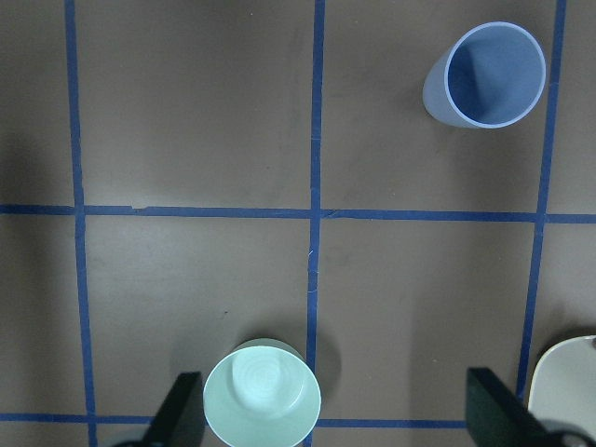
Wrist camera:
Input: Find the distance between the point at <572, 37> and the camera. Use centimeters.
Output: 42.4cm
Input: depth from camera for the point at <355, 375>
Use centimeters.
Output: 47.8cm
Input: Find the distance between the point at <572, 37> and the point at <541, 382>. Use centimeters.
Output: 36.4cm
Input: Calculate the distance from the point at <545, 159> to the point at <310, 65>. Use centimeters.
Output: 25.9cm
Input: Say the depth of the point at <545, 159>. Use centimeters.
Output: 44.2cm
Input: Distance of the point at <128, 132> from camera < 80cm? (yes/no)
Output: Yes
